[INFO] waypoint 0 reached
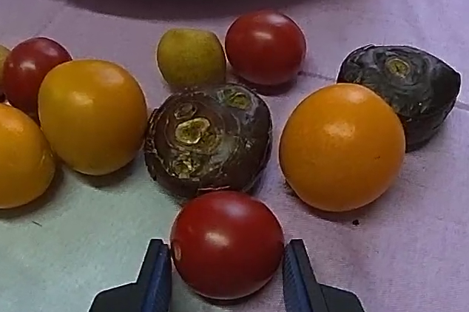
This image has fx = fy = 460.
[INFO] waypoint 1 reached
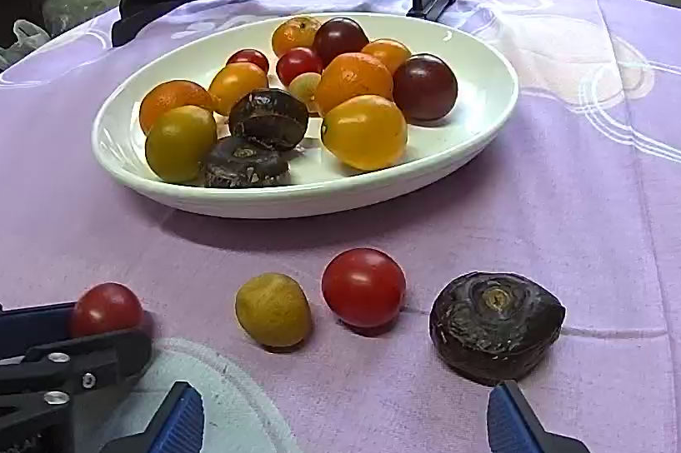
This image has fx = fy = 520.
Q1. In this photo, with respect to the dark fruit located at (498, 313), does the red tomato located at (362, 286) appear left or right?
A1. left

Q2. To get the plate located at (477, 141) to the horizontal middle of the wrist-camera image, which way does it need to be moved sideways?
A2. left

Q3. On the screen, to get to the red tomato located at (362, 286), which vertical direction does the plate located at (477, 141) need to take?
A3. down

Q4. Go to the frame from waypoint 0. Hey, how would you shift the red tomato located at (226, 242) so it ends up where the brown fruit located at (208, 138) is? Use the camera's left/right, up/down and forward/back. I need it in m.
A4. left by 0.005, then up by 0.026, then forward by 0.024

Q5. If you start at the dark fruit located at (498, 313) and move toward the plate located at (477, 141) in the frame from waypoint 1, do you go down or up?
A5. up

